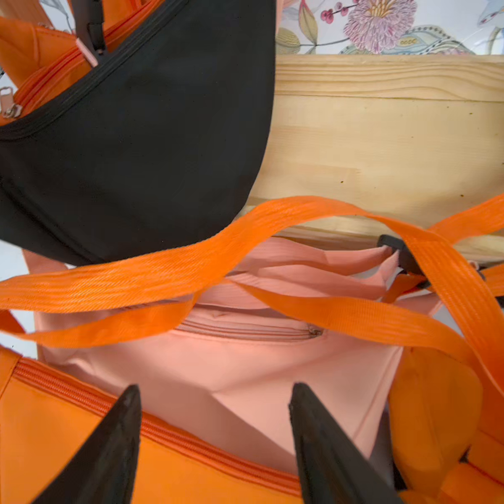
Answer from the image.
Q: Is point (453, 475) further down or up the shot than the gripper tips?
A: down
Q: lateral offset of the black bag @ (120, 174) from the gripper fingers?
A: left 6.6 cm
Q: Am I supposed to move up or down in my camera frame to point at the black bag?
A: up
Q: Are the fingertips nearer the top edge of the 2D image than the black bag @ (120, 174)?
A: no
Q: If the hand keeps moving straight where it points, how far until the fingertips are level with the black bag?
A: 12.6 cm
